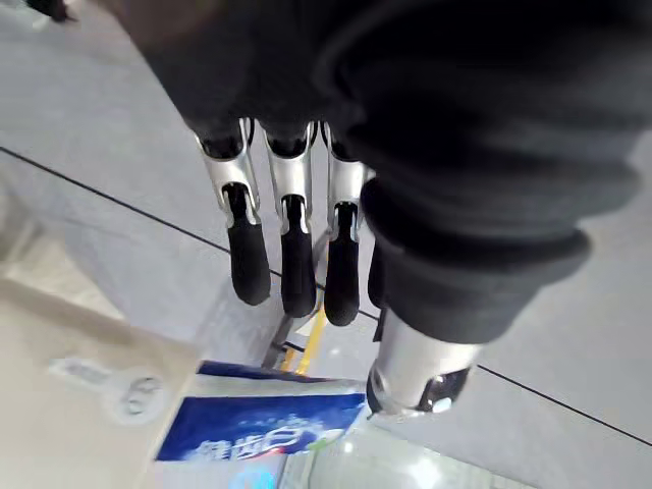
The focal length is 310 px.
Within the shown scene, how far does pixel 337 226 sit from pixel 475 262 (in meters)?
0.081

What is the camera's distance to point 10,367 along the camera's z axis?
10.4cm

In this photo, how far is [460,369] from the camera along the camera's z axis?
0.098 metres

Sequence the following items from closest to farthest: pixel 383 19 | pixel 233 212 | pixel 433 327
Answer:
pixel 383 19 < pixel 433 327 < pixel 233 212

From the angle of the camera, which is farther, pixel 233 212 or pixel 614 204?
pixel 233 212

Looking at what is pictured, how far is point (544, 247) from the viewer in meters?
0.064

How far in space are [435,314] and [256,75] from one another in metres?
0.072

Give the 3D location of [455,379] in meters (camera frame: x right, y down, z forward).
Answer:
(0.040, 0.041, 0.101)

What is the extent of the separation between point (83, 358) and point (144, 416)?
3.1 centimetres

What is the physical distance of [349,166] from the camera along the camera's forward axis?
128mm

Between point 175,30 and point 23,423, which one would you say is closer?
point 175,30

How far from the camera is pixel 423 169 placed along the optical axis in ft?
0.204

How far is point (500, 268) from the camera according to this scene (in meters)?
0.067

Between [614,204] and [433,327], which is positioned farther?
[433,327]

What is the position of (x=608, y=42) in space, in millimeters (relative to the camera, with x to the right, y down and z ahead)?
(36, -27, 39)

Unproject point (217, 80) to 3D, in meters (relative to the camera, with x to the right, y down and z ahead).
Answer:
(-0.029, -0.042, 0.075)

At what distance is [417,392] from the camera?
10.7 cm

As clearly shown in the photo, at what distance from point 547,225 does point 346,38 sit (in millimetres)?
54

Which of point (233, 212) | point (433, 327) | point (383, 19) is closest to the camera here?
point (383, 19)

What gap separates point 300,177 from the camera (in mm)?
134

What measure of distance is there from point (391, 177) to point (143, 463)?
12.9cm

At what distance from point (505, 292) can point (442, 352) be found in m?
0.029

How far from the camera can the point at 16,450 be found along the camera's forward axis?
0.098 meters
